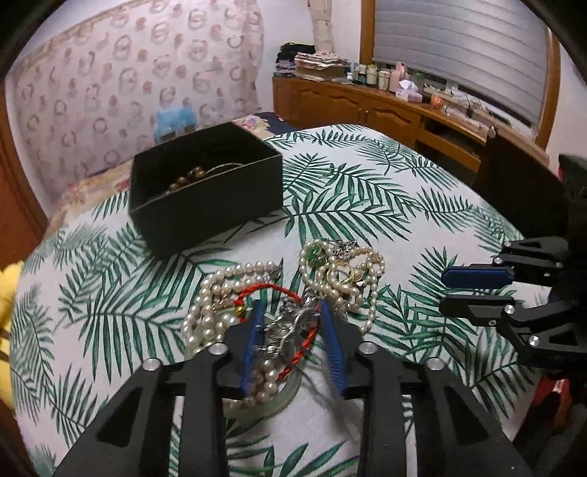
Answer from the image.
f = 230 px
camera depth of the spot at (x=207, y=332): 116 millimetres
the black box camera range: 153 millimetres
leafy tablecloth position in the image: (x=367, y=206)
